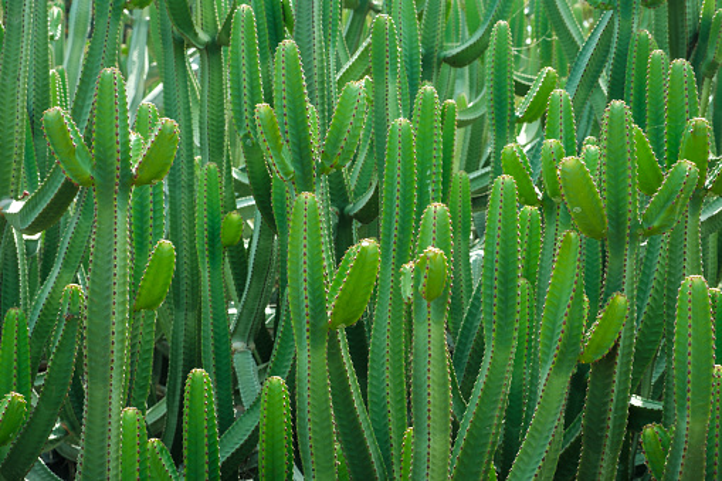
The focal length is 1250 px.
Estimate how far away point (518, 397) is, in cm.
231.6
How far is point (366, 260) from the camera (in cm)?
197.4
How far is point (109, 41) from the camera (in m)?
2.56
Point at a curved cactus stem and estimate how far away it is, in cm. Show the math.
Position in the image: (213, 294)
Endpoints: (207, 166), (221, 433)
Span in pixels = √((221 - 207)² + (433 - 166)²) = 267 px
Physical span ≈ 55.0 cm
Distance = focal length · physical span / span in pixels = 1250 · 55.0 / 267 = 257.5 cm
